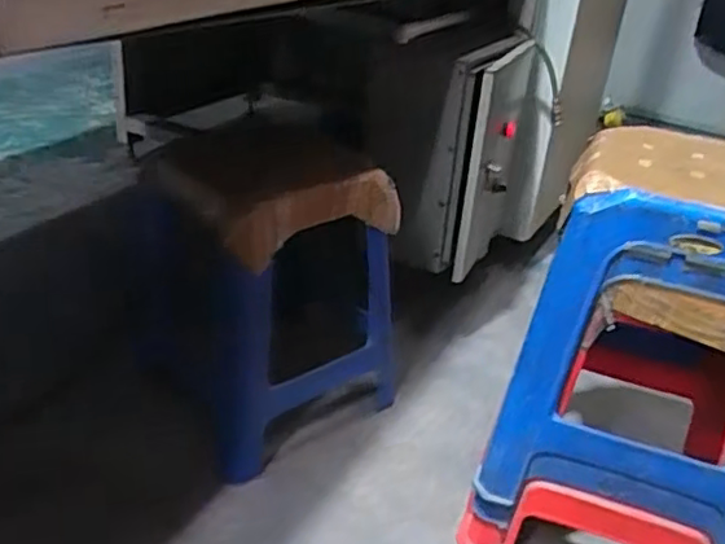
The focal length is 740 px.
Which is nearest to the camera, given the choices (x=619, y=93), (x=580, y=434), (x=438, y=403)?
(x=580, y=434)

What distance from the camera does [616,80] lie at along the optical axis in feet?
8.467

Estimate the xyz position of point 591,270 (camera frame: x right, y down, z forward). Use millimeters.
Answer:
(242, -2, 788)

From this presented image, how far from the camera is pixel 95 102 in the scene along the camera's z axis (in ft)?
7.822

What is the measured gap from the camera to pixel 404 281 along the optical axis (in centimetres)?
131.7

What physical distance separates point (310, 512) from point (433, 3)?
0.925 m

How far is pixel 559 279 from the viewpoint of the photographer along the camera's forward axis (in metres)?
0.815

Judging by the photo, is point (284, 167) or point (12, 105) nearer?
point (284, 167)

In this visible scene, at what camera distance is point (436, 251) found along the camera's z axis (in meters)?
1.285

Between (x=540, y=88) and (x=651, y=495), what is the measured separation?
774 mm

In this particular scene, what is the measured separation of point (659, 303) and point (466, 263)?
56.9 cm

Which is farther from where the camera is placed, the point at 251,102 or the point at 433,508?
the point at 251,102

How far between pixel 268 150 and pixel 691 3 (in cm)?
171.2

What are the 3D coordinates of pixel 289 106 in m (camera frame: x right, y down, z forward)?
(-0.211, -0.475, 2.140)

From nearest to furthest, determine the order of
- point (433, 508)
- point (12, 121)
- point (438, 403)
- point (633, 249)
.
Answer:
point (633, 249) < point (433, 508) < point (438, 403) < point (12, 121)

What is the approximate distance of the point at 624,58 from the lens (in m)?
2.529

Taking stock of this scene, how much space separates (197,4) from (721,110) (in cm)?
214.3

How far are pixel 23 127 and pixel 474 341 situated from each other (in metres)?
1.541

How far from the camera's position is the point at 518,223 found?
4.841 ft

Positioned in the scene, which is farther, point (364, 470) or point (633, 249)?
point (364, 470)

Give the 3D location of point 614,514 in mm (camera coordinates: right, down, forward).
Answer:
(291, 280, 859)

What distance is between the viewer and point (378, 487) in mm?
1043

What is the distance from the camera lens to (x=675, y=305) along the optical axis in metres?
0.757
